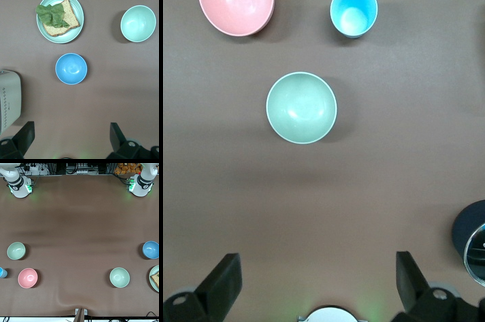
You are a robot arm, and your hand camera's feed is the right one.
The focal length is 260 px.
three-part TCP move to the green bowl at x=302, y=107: Left by 57 millimetres, up by 122 millimetres, forward by 397 millimetres.
